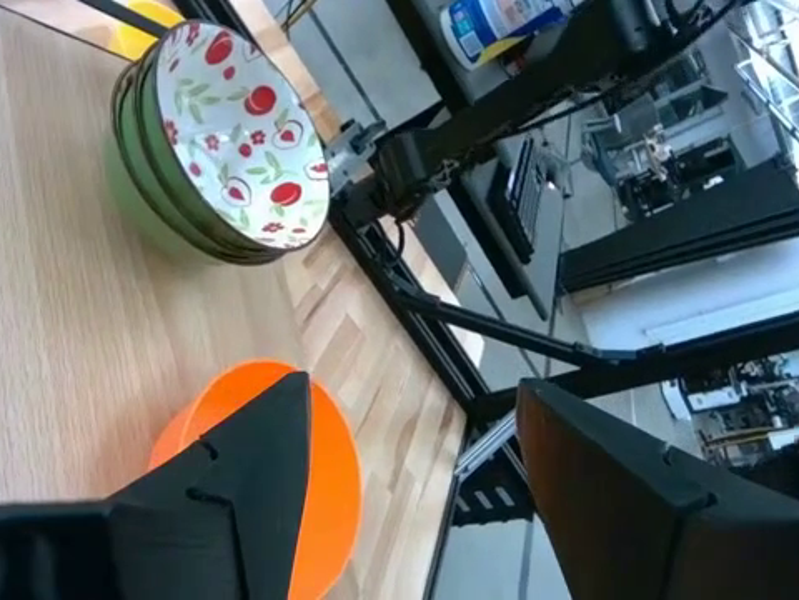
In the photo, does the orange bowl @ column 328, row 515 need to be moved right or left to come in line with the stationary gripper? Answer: right
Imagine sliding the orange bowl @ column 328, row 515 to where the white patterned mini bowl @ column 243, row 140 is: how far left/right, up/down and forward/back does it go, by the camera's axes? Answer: 5.0 cm left; 21.6 cm up; 0.7 cm forward
